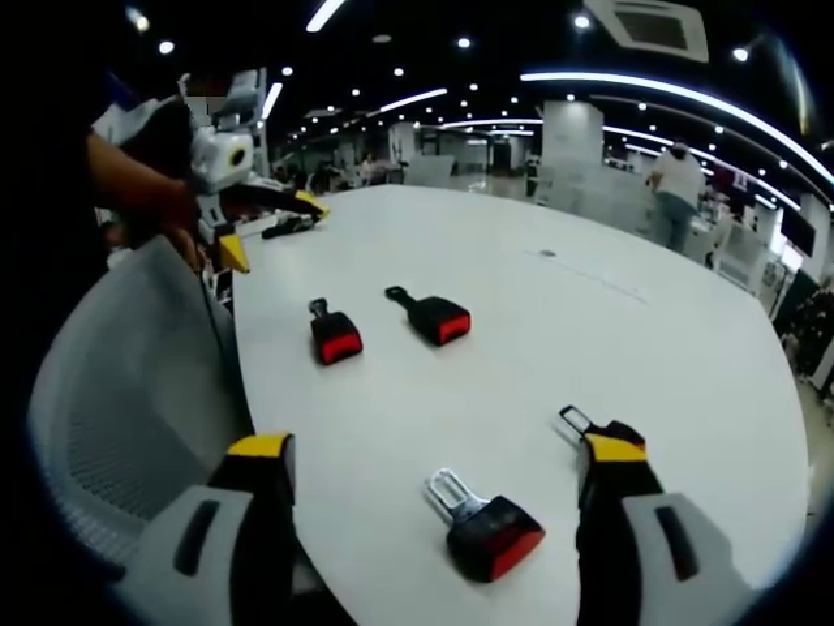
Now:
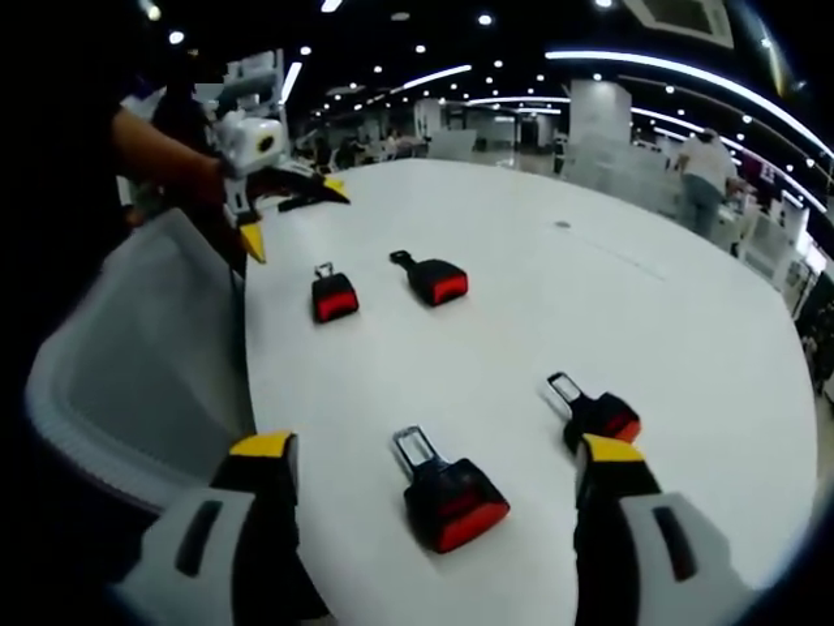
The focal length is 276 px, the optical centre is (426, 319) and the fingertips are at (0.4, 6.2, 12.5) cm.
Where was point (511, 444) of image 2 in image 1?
[533, 476]
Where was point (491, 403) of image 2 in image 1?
[509, 440]
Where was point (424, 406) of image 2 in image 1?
[447, 449]
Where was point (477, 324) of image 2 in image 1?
[482, 362]
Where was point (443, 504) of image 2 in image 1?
[488, 540]
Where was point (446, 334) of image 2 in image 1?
[453, 374]
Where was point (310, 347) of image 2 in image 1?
[318, 391]
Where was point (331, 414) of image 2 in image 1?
[354, 462]
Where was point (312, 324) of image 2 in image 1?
[316, 366]
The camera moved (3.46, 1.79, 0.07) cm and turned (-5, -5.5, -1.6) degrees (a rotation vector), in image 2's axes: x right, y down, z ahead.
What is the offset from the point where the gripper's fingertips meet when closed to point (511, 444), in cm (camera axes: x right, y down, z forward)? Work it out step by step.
Same point in image 1: (533, 476)
Lens distortion: too large to triangulate
Depth ≈ 17.4 cm
Right of the camera ≈ 6.0 cm
Down from the camera ≈ 8.8 cm
From the fingertips = (right, down, depth) − fingertips = (6.0, 8.8, 17.4) − (0.4, 6.2, 12.5) = (5.6, 2.6, 4.9) cm
Between the fingers? no
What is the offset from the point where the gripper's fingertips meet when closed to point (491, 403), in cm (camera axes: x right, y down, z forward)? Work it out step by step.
Same point in image 1: (509, 440)
Lens distortion: too large to triangulate
Depth ≈ 20.3 cm
Right of the camera ≈ 5.1 cm
Down from the camera ≈ 6.5 cm
From the fingertips = (right, down, depth) − fingertips = (5.1, 6.5, 20.3) − (0.4, 6.2, 12.5) = (4.7, 0.3, 7.8) cm
Between the fingers? no
